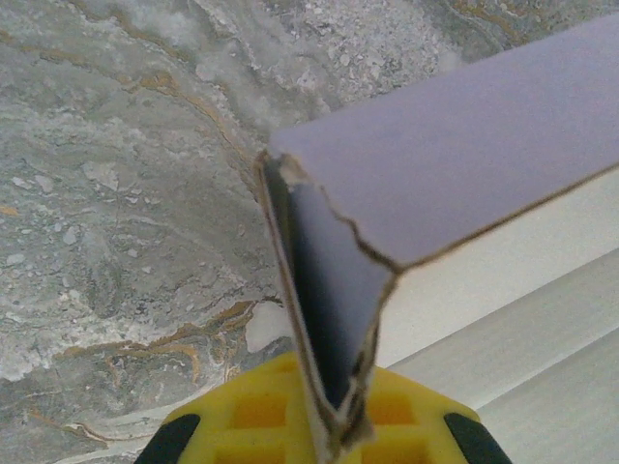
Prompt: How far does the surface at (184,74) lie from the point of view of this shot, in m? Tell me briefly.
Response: The camera is 0.122 m from the surface at (184,74).

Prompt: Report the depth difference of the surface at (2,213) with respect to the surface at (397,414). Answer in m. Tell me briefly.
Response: 0.043 m.

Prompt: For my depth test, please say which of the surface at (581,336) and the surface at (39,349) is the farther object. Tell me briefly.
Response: The surface at (581,336) is farther.

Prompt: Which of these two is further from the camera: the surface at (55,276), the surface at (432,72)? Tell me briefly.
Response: The surface at (432,72).

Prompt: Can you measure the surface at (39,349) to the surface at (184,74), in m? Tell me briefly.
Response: Just about 0.097 m.

